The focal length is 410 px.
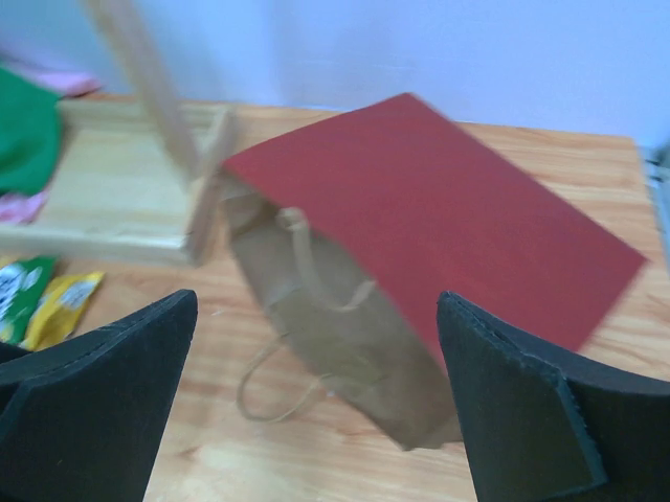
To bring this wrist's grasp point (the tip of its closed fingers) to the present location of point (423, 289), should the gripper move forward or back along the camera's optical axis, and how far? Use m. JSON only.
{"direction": "forward", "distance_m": 0.126}

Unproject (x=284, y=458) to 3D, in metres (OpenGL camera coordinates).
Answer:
(-0.047, -0.208, -0.400)

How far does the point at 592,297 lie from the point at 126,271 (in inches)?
19.91

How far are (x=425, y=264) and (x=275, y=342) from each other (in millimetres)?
230

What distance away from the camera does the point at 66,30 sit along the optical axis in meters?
0.592

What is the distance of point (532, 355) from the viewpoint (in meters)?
0.087

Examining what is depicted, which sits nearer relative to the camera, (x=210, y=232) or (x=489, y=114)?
(x=210, y=232)

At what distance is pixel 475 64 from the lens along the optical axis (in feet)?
1.744

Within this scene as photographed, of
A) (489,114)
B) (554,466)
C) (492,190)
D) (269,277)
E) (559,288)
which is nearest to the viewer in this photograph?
(554,466)

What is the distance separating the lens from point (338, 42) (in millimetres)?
537

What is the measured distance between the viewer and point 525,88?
21.63 inches

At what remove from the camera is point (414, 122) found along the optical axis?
44.7cm

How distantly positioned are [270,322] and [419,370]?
0.172 m

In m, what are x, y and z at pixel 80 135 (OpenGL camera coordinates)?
(-0.393, 0.176, -0.629)

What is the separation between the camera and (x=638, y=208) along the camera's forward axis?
0.522 meters

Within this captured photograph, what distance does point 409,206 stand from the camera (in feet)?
1.107

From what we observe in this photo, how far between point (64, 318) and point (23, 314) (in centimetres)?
5.2

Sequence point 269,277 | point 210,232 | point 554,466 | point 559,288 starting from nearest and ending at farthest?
point 554,466 → point 559,288 → point 269,277 → point 210,232

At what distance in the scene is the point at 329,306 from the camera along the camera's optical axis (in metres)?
0.471

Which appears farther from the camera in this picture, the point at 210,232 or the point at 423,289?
the point at 210,232

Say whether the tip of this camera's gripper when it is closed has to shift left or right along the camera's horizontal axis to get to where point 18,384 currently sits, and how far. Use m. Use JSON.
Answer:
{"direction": "left", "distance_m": 0.046}

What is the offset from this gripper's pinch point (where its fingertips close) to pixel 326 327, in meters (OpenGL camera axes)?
(0.000, -0.069, -0.303)

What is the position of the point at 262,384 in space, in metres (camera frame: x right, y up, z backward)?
(-0.075, -0.146, -0.436)

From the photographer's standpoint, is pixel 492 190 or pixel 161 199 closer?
pixel 492 190

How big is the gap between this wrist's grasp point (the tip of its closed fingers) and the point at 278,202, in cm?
18.4

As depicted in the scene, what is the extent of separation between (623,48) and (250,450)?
2.040 ft

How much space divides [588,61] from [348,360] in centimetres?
47.0
